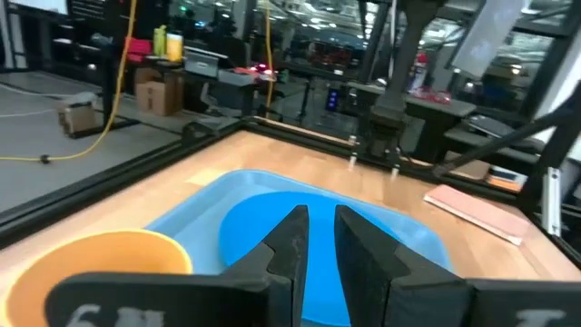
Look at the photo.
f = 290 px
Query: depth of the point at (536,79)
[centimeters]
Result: 312.7
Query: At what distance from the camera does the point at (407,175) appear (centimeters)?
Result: 75.0
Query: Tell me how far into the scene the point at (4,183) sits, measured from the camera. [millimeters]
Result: 1625
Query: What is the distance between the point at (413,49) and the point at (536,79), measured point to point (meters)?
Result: 3.499
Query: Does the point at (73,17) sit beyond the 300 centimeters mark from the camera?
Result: Nope.
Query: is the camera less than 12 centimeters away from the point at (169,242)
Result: Nope.
